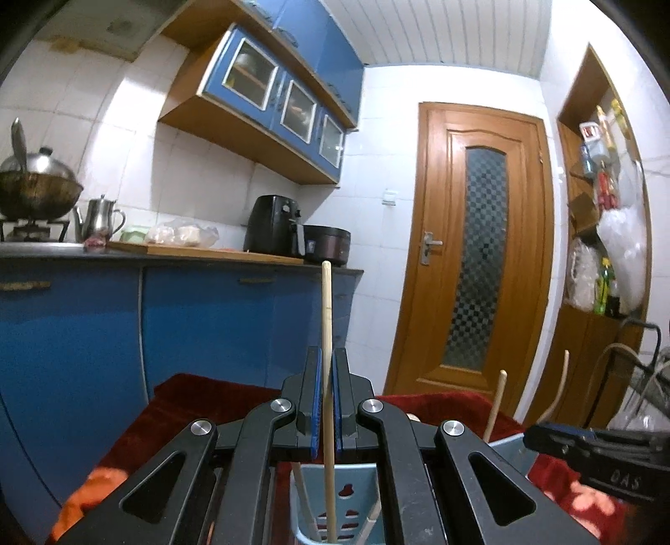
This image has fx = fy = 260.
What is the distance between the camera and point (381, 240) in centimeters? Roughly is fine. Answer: ~147 centimetres
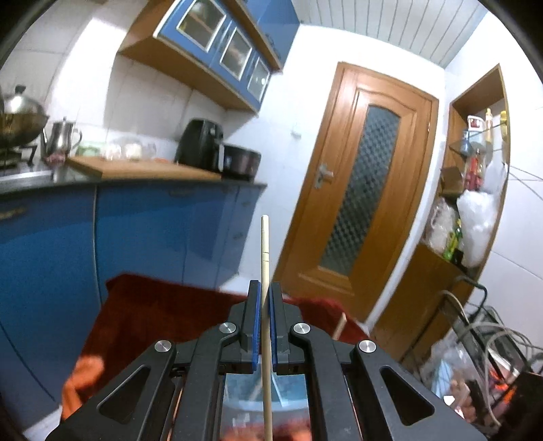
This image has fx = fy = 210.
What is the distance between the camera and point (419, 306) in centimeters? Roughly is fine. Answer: ~87 centimetres
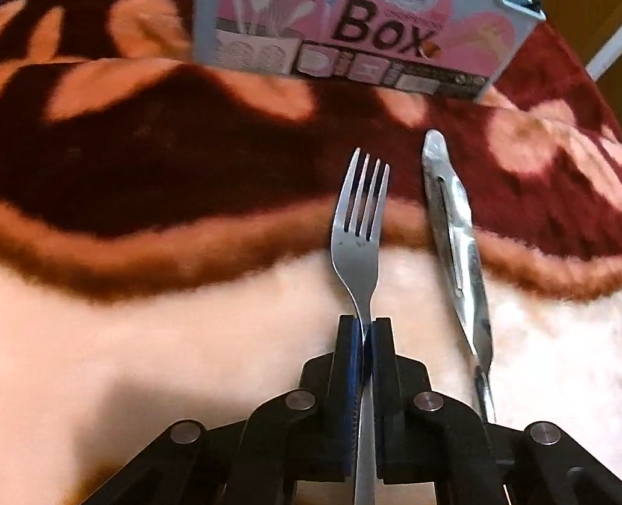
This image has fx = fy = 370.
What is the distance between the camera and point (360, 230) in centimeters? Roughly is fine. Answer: ~14 centimetres
